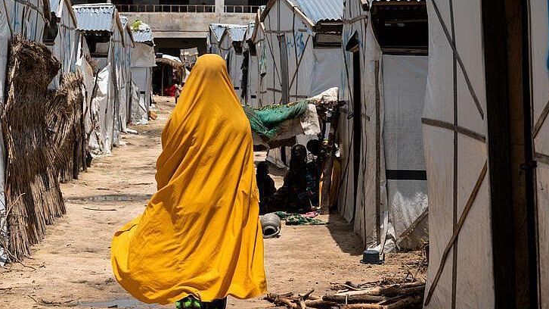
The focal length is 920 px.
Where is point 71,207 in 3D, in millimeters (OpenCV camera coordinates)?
(-2661, 700, 11888)

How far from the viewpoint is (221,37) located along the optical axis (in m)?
29.2

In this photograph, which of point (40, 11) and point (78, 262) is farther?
point (40, 11)

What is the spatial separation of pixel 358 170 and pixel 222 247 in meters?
5.43

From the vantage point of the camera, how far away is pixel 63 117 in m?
11.5

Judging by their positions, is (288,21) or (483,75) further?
(288,21)

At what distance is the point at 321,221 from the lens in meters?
11.0

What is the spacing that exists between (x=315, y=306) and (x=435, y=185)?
4.72 feet

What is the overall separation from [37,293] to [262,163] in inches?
213

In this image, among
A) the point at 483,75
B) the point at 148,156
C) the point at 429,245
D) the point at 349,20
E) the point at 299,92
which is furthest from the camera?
the point at 148,156

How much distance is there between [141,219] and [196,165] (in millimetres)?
484

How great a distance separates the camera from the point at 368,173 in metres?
9.35

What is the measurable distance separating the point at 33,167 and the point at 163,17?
31.2m

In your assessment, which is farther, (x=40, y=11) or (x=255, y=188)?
(x=40, y=11)

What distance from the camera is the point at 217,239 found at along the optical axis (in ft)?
16.2

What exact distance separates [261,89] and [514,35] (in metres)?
14.1

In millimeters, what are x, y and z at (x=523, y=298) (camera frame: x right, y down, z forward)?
(1302, 751, 4921)

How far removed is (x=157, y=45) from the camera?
42.2 meters

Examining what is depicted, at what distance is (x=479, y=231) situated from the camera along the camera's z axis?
4.96m

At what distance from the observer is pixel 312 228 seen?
10684mm

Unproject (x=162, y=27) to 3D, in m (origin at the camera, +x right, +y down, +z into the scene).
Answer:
(-4.96, -5.60, 40.23)

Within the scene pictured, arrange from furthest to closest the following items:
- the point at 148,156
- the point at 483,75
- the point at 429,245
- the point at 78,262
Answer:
the point at 148,156 > the point at 78,262 > the point at 429,245 > the point at 483,75

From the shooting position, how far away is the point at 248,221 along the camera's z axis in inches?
200
